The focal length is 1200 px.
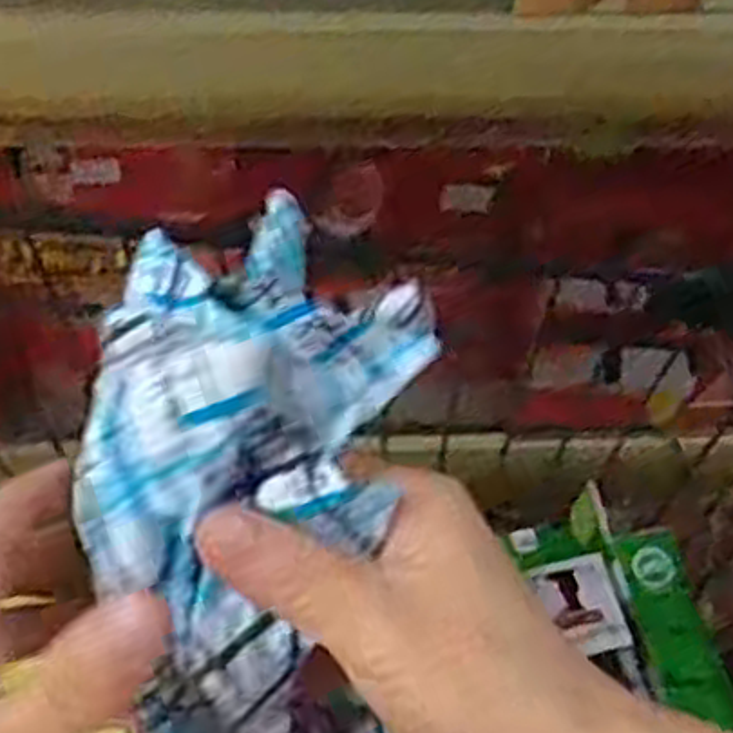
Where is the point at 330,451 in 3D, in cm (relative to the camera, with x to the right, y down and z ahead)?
(-0.9, 2.1, 31.4)

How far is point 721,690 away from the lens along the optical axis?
531mm

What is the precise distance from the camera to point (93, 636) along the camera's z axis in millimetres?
283

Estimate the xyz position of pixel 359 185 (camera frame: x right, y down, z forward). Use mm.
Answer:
(-3, -83, 540)

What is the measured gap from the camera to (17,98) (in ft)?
1.510

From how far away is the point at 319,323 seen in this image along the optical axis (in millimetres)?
318

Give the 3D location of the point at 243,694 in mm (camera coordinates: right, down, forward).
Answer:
(-32, 86, 333)

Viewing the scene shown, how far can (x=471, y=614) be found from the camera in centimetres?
30.6

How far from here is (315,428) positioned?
32.4 centimetres

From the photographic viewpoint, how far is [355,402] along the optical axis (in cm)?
32.3

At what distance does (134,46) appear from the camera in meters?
0.452

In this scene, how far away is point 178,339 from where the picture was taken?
30.4 centimetres
